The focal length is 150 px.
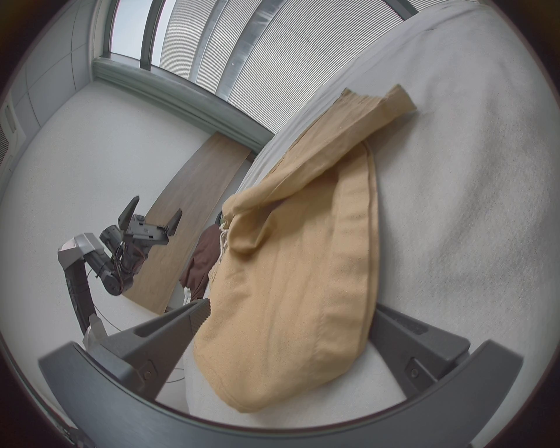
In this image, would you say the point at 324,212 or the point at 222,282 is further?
the point at 222,282

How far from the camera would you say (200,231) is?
0.954 m

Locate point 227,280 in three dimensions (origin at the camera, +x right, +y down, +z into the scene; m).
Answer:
(-0.064, 0.069, 0.174)

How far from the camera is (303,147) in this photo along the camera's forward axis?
0.906 ft

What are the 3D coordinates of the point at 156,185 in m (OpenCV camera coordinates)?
(-0.908, -0.286, 0.902)

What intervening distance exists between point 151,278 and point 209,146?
3.644ft

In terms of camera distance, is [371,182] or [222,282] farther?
[222,282]

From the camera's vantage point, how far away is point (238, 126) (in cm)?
112.6

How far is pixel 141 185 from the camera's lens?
84.5cm

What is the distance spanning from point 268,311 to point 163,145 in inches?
59.49

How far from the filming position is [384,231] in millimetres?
75

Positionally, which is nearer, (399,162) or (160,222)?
(399,162)

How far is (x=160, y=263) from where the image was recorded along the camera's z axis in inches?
30.34

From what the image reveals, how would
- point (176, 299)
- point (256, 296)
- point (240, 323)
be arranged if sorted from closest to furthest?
point (240, 323) < point (256, 296) < point (176, 299)

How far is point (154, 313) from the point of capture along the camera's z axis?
2.171 ft

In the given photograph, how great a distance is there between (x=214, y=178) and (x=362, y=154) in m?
1.195

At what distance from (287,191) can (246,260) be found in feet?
0.413

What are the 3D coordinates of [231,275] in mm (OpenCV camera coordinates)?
(-61, 65, 181)

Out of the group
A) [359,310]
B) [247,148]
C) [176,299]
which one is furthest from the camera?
[247,148]

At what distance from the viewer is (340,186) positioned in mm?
113

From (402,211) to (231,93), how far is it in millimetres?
1530

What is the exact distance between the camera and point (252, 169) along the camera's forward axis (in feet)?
3.281

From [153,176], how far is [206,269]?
988mm
